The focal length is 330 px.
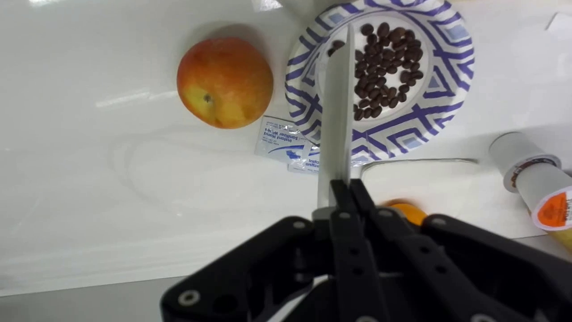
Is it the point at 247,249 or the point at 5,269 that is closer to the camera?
the point at 247,249

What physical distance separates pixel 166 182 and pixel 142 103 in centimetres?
11.0

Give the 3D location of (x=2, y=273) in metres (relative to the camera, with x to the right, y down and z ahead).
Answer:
(-0.485, 0.186, 0.556)

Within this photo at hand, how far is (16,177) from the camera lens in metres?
0.406

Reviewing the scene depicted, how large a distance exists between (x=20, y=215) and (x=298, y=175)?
392 mm

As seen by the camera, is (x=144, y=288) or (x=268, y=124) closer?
(x=268, y=124)

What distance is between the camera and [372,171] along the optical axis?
1.258ft

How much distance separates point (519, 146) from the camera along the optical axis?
1.068ft

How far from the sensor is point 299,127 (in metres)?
0.310

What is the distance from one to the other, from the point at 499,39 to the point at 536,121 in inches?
4.25

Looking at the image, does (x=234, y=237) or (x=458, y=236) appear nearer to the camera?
(x=458, y=236)

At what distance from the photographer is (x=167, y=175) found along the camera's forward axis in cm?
39.8

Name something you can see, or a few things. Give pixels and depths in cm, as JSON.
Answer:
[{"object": "blue-patterned paper bowl", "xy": [446, 90], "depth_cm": 29.1}]

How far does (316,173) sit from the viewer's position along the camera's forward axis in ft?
1.266

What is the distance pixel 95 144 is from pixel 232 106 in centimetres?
20.4

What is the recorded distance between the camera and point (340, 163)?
0.545 ft

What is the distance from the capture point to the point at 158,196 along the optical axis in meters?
0.422

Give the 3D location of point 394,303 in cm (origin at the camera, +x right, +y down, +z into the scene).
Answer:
(2.7, 3.6, 8.5)
